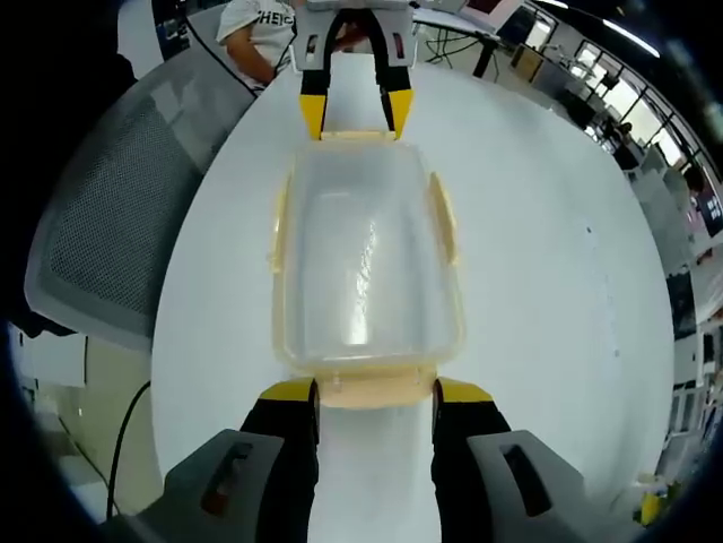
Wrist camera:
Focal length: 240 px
camera depth of the point at (428, 79): 0.38 m.
closest to lens, the point at (549, 285) or the point at (478, 186): The point at (549, 285).
the point at (373, 380) z-depth: 0.12 m.
Euclidean the point at (428, 79)–the point at (254, 140): 0.40 m.
front-most of the point at (418, 372), the point at (533, 143): The point at (418, 372).
the point at (254, 140) depth: 0.27 m.
